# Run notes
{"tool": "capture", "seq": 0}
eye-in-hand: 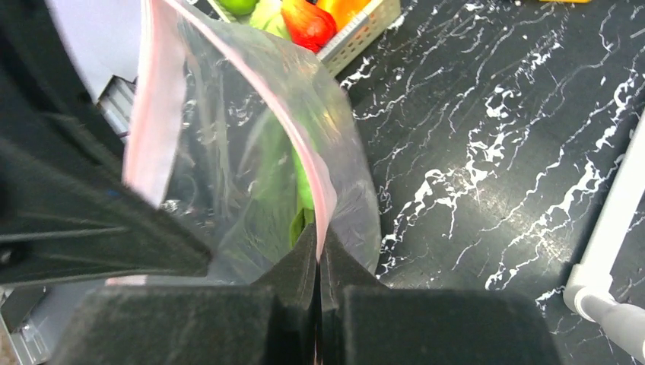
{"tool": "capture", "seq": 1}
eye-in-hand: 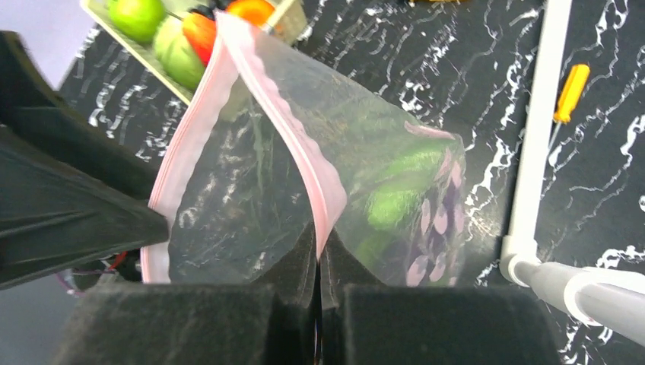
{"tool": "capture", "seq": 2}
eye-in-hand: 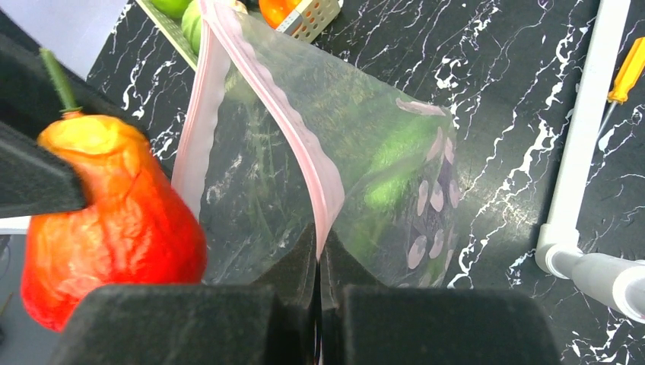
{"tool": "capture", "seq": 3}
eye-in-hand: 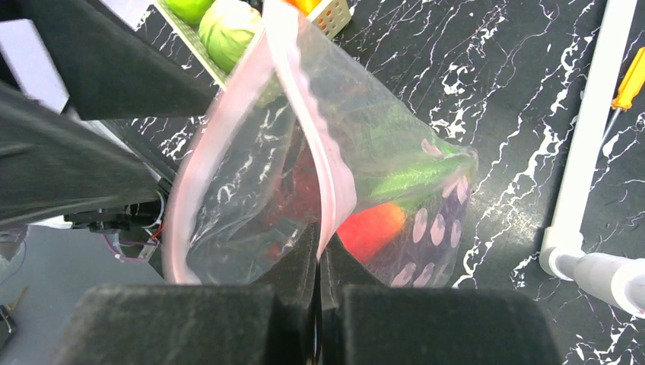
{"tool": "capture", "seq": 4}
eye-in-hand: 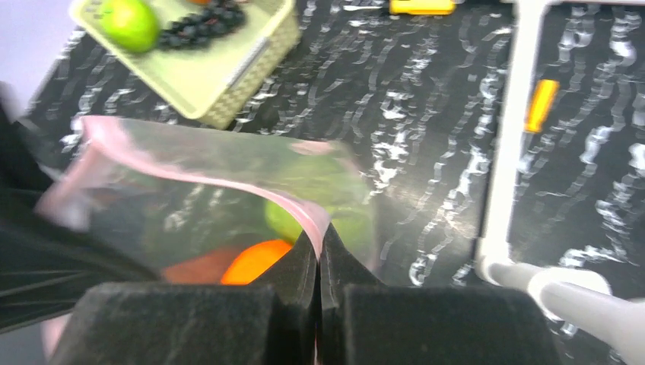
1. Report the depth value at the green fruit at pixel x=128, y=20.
About 19.3 in.
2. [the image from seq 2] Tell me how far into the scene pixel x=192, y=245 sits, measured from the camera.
About 4.8 in.
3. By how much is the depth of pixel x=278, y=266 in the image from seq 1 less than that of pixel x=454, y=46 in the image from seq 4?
14.2 in.
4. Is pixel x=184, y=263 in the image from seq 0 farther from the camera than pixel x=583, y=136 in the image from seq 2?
No.
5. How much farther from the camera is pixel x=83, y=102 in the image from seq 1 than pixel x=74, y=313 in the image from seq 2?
21.5 in.
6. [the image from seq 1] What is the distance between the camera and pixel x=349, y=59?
About 18.3 in.
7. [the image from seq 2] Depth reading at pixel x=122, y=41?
About 23.4 in.
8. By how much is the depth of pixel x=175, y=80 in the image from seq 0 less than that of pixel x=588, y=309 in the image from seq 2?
8.7 in.
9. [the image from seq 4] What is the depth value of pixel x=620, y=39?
About 16.4 in.
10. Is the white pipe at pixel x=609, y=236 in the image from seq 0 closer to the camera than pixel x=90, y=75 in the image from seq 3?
No.
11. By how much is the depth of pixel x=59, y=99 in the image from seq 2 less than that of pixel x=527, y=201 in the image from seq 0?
10.7 in.
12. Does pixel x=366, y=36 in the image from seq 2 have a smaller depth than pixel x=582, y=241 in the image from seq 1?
No.
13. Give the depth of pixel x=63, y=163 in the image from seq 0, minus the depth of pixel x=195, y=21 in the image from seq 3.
-17.1 in.
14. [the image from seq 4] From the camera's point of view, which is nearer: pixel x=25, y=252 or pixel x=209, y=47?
Pixel x=25, y=252.
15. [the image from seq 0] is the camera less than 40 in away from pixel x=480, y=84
Yes.
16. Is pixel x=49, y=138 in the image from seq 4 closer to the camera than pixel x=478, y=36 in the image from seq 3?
No.
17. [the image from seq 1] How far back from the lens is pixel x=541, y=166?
About 14.4 in.
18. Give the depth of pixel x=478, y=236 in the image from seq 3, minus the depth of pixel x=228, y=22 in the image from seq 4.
-4.2 in.
